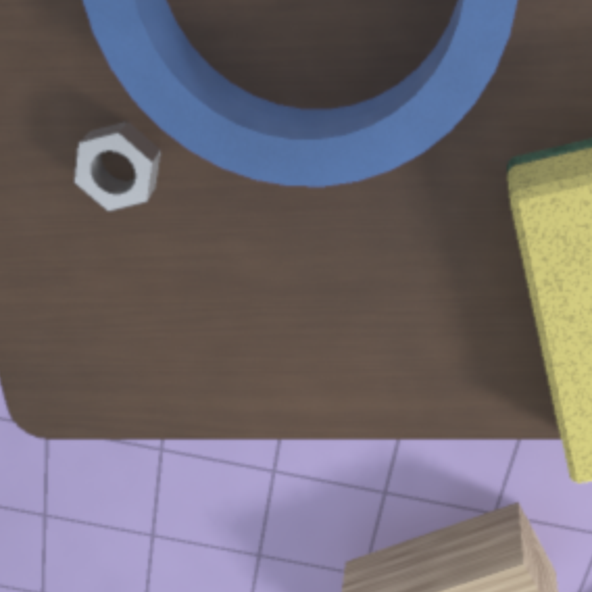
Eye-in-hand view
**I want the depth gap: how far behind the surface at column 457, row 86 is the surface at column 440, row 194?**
3.8 cm.

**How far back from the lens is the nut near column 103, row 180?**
29.4 cm.

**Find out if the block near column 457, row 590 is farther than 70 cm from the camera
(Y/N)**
N.

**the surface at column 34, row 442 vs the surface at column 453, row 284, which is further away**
The surface at column 34, row 442.

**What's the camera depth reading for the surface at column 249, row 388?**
32.6 cm.

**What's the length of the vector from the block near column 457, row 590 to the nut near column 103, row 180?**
15.9 cm.

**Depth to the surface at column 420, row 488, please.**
33.5 cm.

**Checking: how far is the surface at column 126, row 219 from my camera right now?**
30.5 cm.

